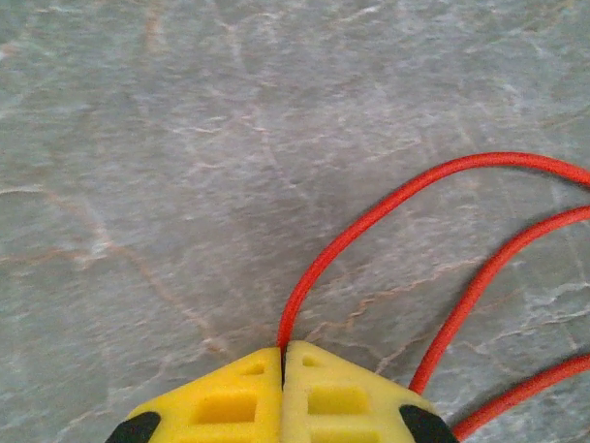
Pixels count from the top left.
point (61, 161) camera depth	9.3 cm
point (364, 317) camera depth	9.6 cm
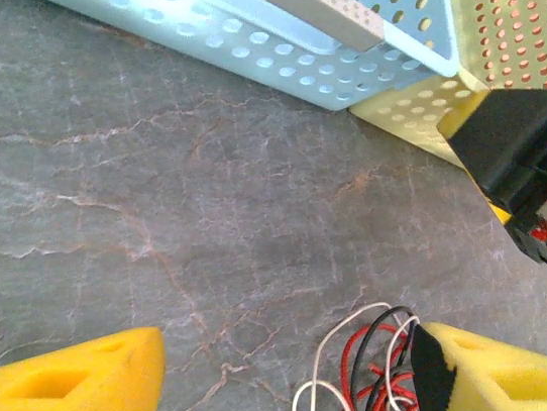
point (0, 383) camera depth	6.8 cm
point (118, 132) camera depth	17.4 cm
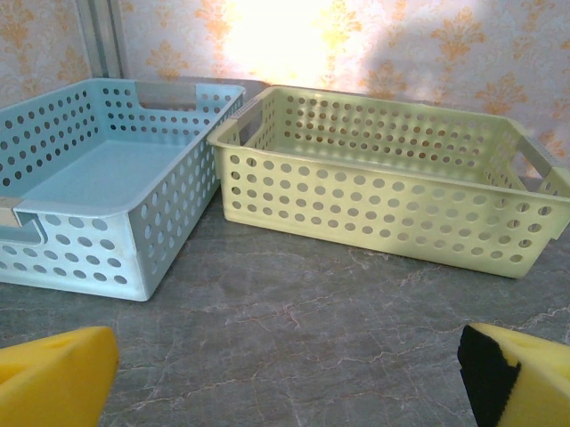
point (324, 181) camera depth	28.0 cm
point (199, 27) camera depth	43.7 cm
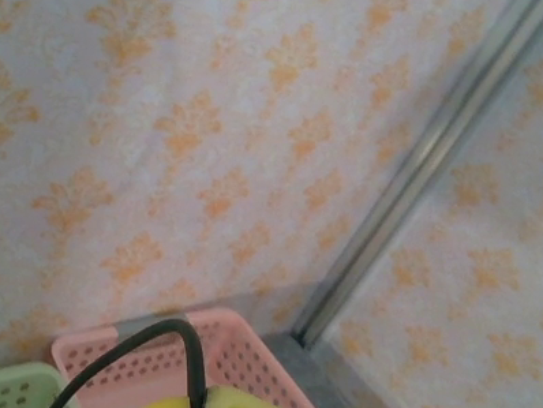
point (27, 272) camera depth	35.5 cm
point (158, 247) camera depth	43.8 cm
